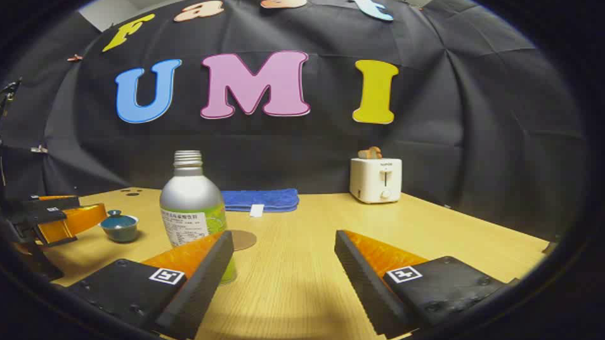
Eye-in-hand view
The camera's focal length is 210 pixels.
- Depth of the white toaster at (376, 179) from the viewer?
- 51.2 cm.
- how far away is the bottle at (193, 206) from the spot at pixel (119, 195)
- 73.9 cm.
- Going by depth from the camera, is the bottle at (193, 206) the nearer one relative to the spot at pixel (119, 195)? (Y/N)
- Y.
